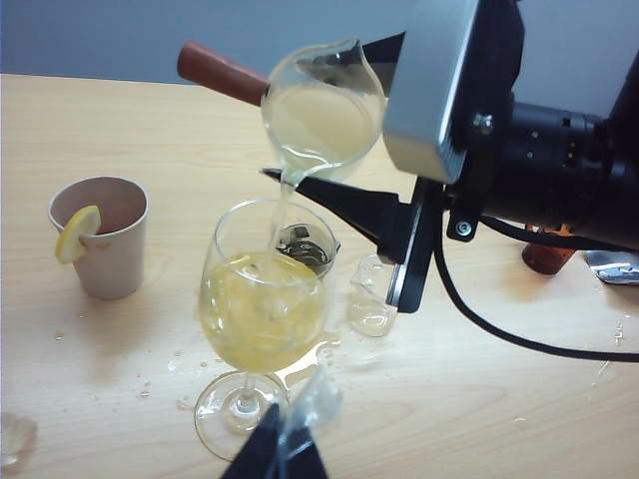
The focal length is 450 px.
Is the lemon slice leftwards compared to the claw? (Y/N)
Y
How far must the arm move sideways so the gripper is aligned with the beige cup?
I'd say 17.8 cm to the left.
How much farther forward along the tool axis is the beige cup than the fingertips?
26.0 cm forward.
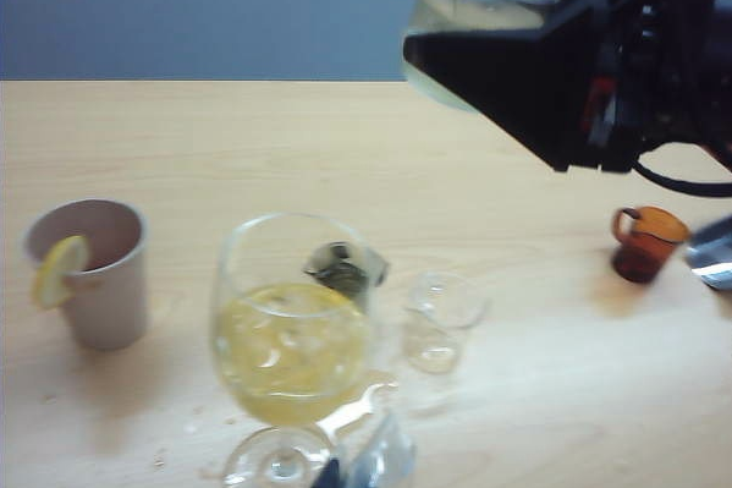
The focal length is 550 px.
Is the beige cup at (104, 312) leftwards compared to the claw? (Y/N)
Y
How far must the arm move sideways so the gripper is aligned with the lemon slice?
I'd say 19.4 cm to the left.
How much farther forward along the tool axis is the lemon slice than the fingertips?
22.9 cm forward.
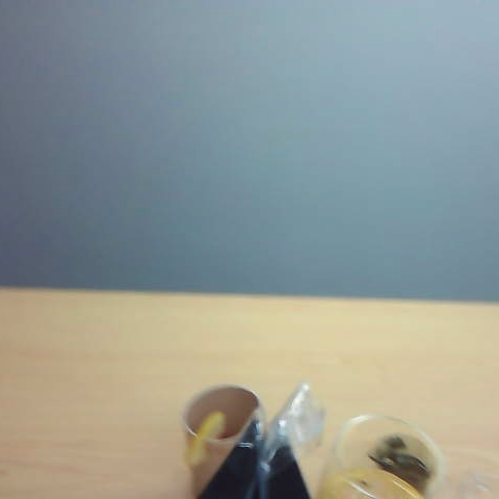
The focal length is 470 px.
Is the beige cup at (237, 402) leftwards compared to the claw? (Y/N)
Y
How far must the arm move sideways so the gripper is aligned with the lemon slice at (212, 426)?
I'd say 7.6 cm to the left.
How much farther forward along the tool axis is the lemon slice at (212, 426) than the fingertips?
21.5 cm forward.
